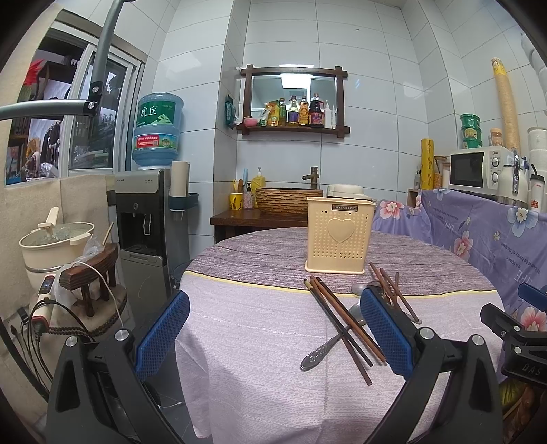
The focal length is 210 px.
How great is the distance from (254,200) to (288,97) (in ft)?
2.605

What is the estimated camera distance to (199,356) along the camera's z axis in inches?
7.86

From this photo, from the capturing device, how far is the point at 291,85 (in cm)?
131.4

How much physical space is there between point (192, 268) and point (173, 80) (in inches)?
48.30

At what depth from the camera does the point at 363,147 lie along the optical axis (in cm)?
133.8

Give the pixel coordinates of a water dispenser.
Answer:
(151, 212)

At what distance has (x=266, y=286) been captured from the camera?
37.4 centimetres

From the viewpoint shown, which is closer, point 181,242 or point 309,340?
point 309,340

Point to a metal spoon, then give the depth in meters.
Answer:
(322, 352), 0.203 meters

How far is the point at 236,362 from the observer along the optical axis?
19.4 cm

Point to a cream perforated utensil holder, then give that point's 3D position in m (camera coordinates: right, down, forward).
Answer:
(339, 238), at (0.134, 0.033, 0.416)

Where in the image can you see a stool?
[90, 271]

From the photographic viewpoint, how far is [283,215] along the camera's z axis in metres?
1.081

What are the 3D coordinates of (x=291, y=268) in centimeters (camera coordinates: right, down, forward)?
(4.1, 10.2, 45.8)

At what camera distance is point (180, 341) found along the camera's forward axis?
0.734 ft

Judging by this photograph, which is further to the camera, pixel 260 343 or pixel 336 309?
pixel 336 309

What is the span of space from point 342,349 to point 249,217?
3.004 ft

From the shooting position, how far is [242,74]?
1296 mm

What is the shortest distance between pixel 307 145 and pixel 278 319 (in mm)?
1311

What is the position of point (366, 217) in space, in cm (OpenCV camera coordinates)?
(18.7, -1.0, 39.7)

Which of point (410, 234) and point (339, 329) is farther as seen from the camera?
point (410, 234)
